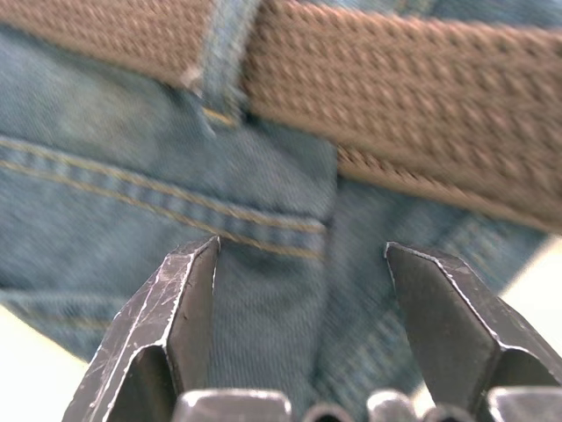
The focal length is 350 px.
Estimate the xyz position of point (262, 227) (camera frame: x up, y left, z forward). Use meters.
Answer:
(-0.006, 0.006, 0.102)

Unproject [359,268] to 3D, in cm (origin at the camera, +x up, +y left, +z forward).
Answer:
(-1.8, -2.3, 10.3)

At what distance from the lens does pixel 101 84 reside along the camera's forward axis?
12.5 centimetres

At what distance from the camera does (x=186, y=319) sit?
0.068 metres

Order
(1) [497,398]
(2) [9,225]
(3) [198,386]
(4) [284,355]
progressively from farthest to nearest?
(2) [9,225]
(4) [284,355]
(3) [198,386]
(1) [497,398]

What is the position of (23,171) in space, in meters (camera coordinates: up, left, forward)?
(0.013, 0.093, 0.123)

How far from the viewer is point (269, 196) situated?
0.104 metres

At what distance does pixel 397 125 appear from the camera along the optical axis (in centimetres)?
9.8

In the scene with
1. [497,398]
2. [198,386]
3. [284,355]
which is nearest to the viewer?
[497,398]

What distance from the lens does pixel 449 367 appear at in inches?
2.87

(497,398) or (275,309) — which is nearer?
(497,398)

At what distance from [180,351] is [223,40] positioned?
8.9 cm

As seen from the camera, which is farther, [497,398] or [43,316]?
[43,316]

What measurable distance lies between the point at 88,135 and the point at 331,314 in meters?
0.102

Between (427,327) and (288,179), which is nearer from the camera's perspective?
(427,327)

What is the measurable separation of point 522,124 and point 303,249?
6.5 cm

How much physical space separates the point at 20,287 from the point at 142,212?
4.8 centimetres

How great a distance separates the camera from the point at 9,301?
0.373 feet

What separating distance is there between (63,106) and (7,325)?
0.078m

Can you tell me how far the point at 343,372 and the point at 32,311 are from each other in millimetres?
101

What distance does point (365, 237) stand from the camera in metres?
0.104

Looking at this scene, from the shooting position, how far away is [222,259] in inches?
4.23

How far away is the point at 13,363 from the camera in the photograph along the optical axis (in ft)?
0.366
